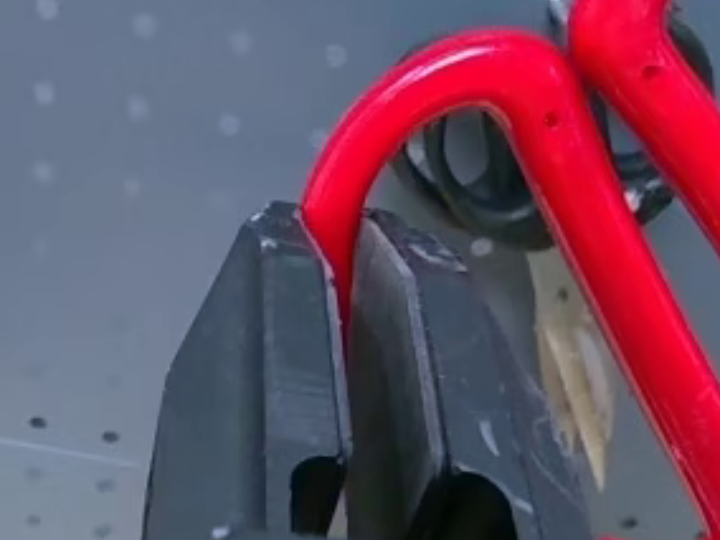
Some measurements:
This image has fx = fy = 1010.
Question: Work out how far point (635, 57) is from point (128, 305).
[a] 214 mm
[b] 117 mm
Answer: [a] 214 mm

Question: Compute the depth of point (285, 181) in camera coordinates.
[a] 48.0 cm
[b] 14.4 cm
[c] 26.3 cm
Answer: [c] 26.3 cm

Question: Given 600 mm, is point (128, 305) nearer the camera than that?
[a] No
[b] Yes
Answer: [b] Yes

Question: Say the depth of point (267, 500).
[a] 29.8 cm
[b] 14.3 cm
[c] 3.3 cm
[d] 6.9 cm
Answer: [d] 6.9 cm

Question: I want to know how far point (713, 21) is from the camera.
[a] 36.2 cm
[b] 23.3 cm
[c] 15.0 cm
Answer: [b] 23.3 cm

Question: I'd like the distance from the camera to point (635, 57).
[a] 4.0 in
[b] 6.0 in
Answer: [a] 4.0 in

